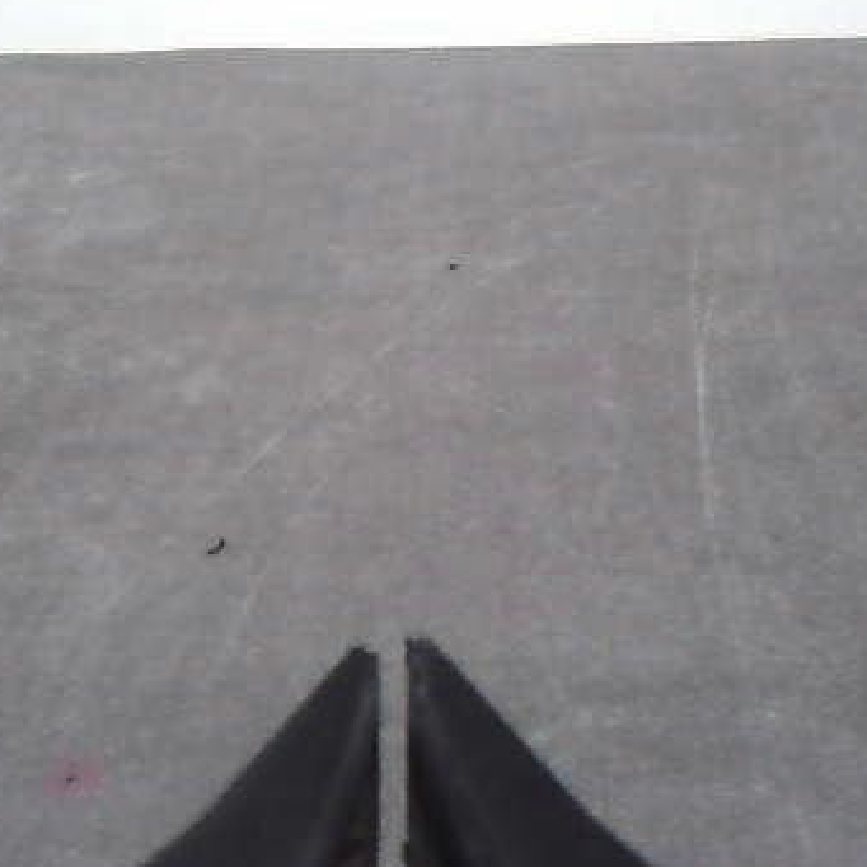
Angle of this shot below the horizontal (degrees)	35
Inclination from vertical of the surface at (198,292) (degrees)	90
